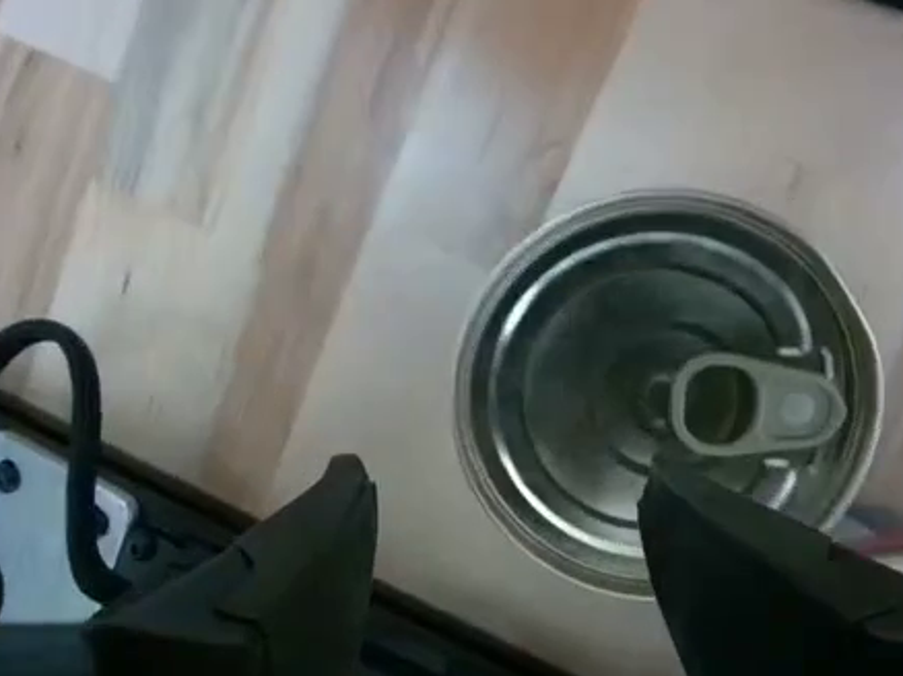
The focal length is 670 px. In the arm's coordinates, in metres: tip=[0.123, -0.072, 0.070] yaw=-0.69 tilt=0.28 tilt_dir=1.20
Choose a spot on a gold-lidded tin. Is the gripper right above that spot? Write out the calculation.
Gold-lidded tin: at (669, 388)
Where the gripper would land: (508, 436)
Offset right in the picture ≈ 0.037 m
Offset up in the picture ≈ 0.013 m
Picture right, in the arm's axes = (cos(yaw), sin(yaw)) = (cos(-0.69), sin(-0.69)) = (0.771, -0.637)
Picture up, in the arm's axes = (-sin(yaw), cos(yaw)) = (0.637, 0.771)
Move = offset right · picture right + offset up · picture up = 0.037 · (0.771, -0.637) + 0.013 · (0.637, 0.771) = (0.037, -0.014) m
New position = tip + move = (0.123, -0.072) + (0.037, -0.014) = (0.160, -0.086) m
Length of the move = √(0.037² + (-0.014)²) = 0.040 m
Lined up (within 0.02 m)? 0.040 ≥ 0.02, so no
